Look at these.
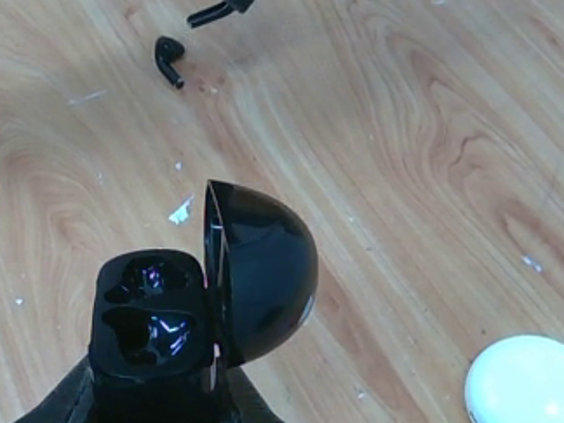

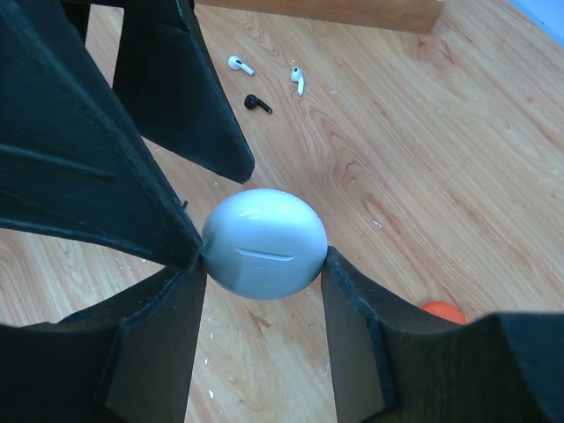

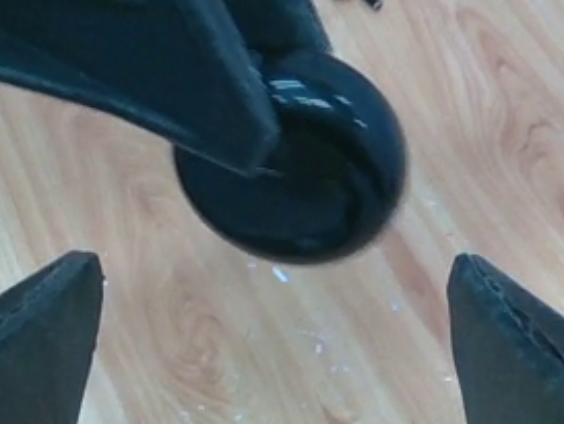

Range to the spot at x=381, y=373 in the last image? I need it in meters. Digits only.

0.357

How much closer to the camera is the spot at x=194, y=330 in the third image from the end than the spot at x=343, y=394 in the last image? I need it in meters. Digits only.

0.239

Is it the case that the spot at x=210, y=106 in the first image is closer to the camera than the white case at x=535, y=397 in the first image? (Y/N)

N

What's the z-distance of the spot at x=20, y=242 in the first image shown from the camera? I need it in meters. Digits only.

0.315

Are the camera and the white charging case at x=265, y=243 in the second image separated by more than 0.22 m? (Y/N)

N

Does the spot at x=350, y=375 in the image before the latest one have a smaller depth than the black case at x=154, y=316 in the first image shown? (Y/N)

Y

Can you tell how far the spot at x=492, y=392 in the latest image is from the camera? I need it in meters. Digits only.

0.118

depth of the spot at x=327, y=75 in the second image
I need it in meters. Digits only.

0.407

